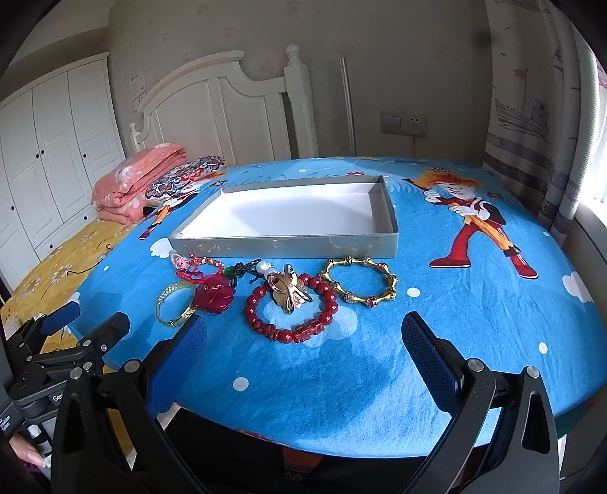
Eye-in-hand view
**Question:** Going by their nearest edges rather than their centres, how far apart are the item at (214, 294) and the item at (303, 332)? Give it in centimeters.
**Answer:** 1.4 centimetres

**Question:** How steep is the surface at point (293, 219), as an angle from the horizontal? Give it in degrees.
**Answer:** 2 deg

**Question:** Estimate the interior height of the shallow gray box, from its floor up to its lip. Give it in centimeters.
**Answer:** 2.9 centimetres

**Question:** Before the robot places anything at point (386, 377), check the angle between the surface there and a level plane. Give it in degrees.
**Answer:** 0 deg

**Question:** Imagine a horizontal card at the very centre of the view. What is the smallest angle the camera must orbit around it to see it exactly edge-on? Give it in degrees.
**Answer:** 35 deg

